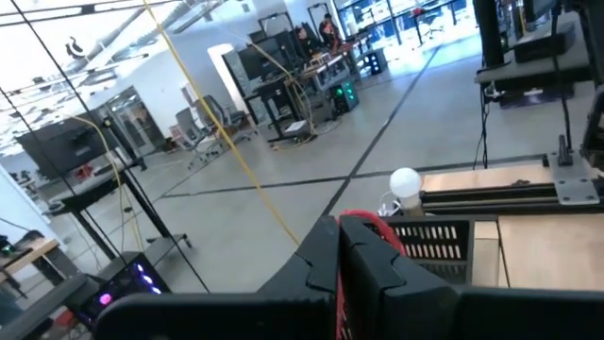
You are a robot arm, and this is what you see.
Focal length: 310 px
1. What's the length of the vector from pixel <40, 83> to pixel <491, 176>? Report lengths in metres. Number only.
5.90
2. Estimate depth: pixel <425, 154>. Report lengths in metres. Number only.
2.74
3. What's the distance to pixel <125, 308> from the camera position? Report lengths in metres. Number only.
0.04
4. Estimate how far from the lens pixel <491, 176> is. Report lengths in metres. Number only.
0.69
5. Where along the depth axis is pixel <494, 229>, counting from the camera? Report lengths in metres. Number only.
0.35
